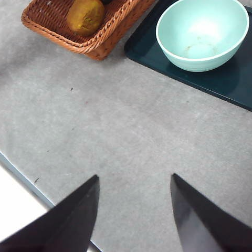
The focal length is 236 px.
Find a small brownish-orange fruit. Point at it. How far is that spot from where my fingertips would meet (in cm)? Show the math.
Where the fingertips would meet: at (135, 182), depth: about 12.3 cm
Small brownish-orange fruit: at (86, 15), depth: about 40.6 cm
Forward = object depth - fingertip depth = 40.6 - 12.3 = 28.3 cm
Right of the fingertips: about -8.2 cm
Down from the fingertips: about -21.8 cm
Distance = sqrt(forward^2 + right^2 + down^2) = sqrt(28.3^2 + (-8.2)^2 + (-21.8)^2) = 36.7 cm
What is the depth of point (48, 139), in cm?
37.8
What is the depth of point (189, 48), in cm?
37.5
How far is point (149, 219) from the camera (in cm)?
29.1
